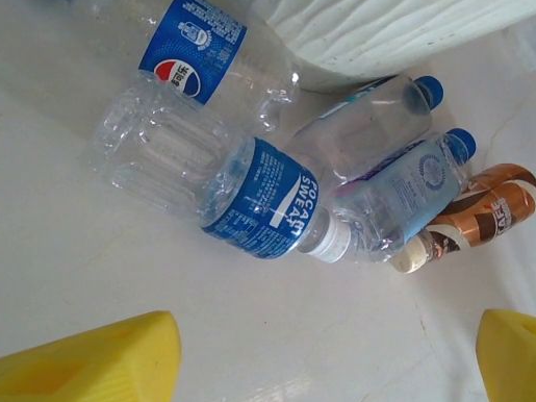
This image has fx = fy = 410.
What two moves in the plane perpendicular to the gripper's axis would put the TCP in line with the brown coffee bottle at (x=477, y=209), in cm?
right 12.9 / down 10.1

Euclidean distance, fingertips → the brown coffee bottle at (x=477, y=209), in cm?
28.5

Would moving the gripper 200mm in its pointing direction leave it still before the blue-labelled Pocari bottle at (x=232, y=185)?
no

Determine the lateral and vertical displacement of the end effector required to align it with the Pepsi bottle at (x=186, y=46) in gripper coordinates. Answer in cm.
left 7.5 / up 4.2

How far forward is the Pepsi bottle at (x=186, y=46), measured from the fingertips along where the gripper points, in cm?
15.8

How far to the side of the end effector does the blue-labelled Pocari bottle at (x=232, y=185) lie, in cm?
left 4.9

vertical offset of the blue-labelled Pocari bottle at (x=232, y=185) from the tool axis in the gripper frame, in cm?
down 2.4

